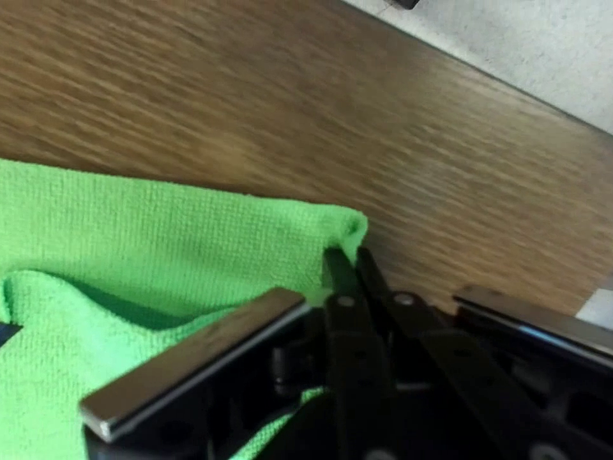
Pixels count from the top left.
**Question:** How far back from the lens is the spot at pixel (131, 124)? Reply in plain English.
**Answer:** Measured from the camera, the spot at pixel (131, 124) is 149 millimeters away.

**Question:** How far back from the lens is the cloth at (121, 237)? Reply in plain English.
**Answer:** Measured from the camera, the cloth at (121, 237) is 158 millimeters away.

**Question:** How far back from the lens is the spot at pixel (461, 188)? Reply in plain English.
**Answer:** Measured from the camera, the spot at pixel (461, 188) is 162 millimeters away.

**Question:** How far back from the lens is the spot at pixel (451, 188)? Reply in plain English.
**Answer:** Measured from the camera, the spot at pixel (451, 188) is 162 millimeters away.

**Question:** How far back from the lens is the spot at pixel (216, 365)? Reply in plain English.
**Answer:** Measured from the camera, the spot at pixel (216, 365) is 100 millimeters away.

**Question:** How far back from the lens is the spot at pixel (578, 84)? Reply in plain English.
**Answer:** Measured from the camera, the spot at pixel (578, 84) is 836 millimeters away.

